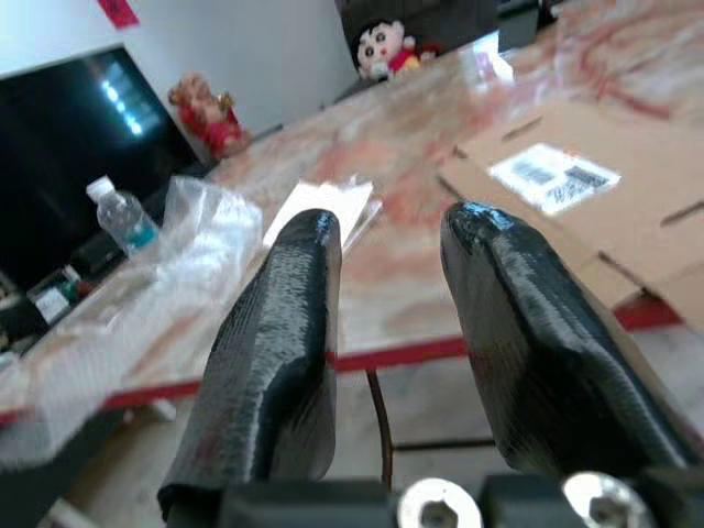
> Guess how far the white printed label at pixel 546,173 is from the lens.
Approx. 29.3 centimetres.
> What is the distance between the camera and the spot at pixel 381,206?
Approx. 39.3 centimetres.
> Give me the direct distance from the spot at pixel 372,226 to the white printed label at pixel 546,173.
Approx. 13.8 centimetres.
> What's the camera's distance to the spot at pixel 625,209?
Approx. 22.8 centimetres.
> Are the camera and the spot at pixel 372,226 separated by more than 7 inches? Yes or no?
Yes.
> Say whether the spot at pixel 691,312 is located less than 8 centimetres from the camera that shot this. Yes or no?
No.
